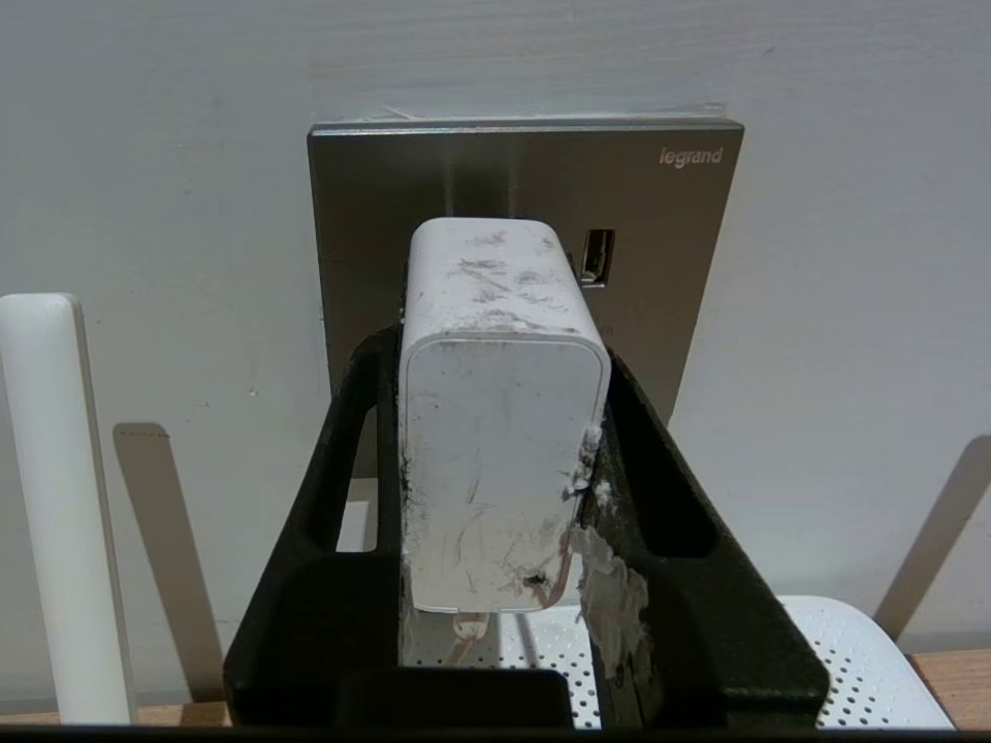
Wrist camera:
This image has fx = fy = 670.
Sanity check: how long is the adapter at 499,413 really? Use mm.
73 mm
I'm trying to tell which is farther from the camera, the adapter at 499,413 or the wall socket at 522,181.
The wall socket
Would a 72 mm slot accommodate the adapter at 499,413 widthwise? Write 1 for yes and 0 for no.
1
